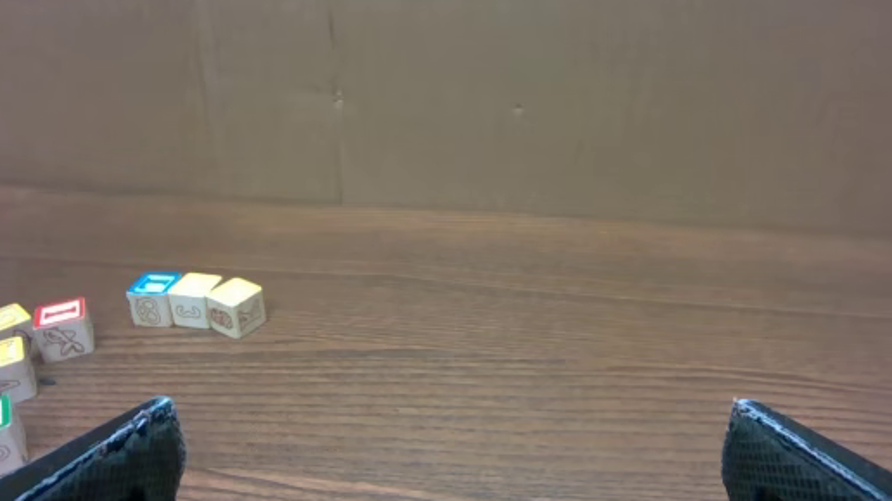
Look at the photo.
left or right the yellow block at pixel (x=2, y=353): Left
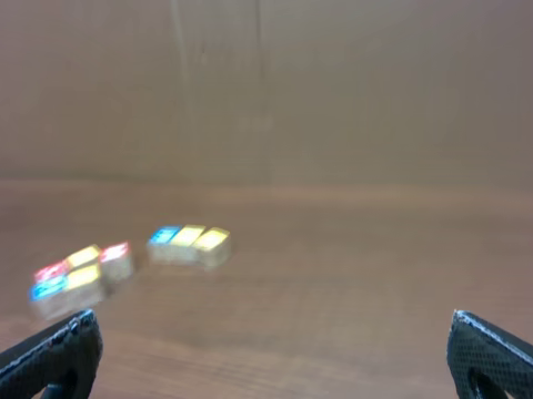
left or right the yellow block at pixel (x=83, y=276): Left
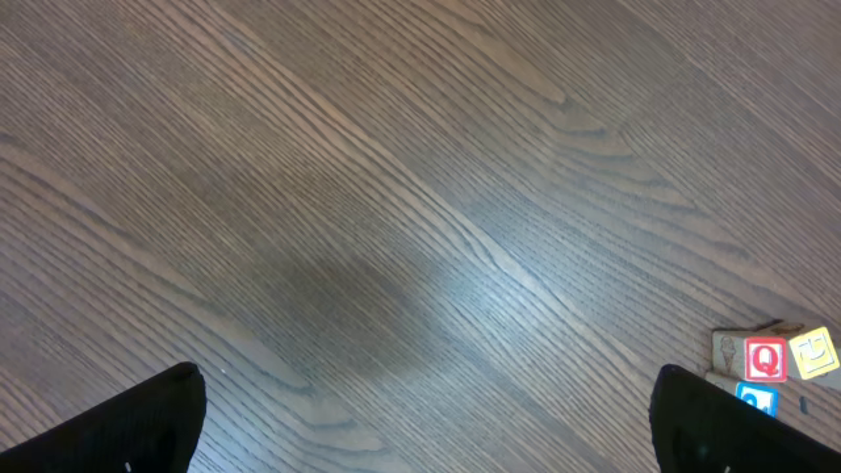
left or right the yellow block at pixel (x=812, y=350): Right
